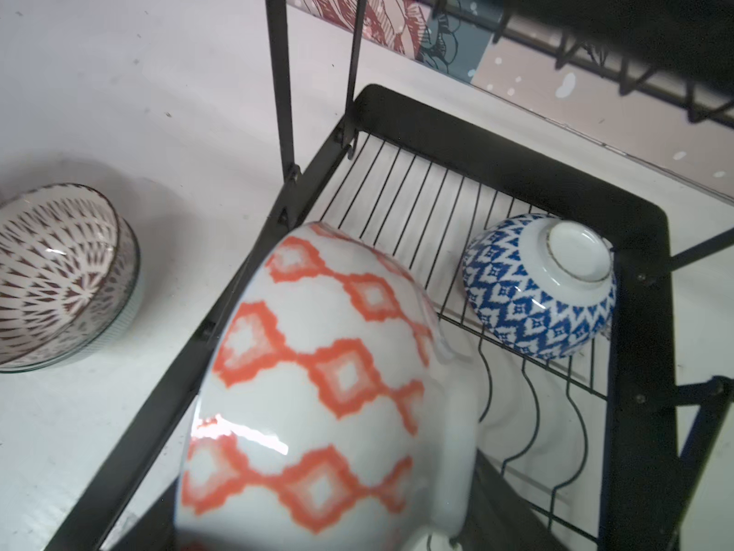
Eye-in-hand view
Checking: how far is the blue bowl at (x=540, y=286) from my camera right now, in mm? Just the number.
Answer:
231
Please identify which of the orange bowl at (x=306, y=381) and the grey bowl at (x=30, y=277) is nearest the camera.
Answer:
orange bowl
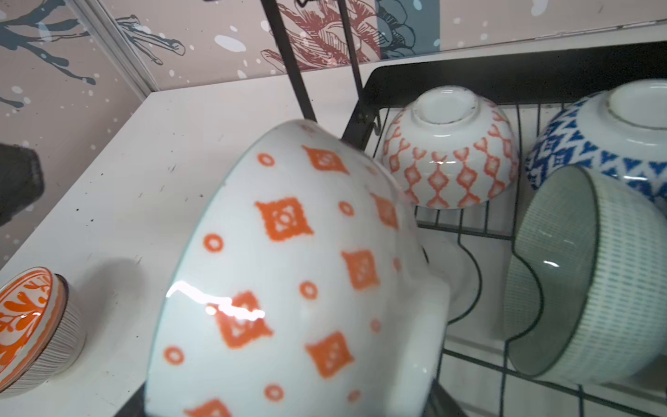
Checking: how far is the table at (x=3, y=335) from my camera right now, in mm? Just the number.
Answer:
289
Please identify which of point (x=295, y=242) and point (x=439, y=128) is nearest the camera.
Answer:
point (x=295, y=242)
